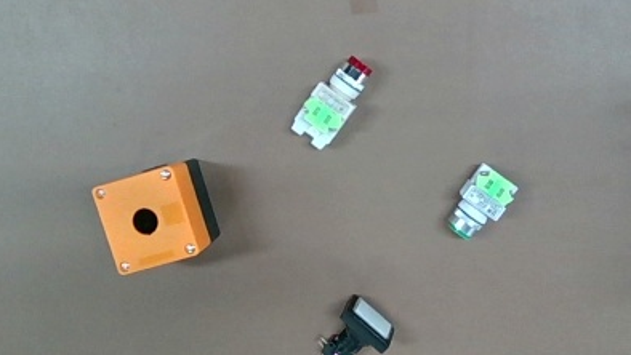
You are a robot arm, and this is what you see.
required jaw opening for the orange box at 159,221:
8.8cm.
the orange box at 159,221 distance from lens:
49.5cm.
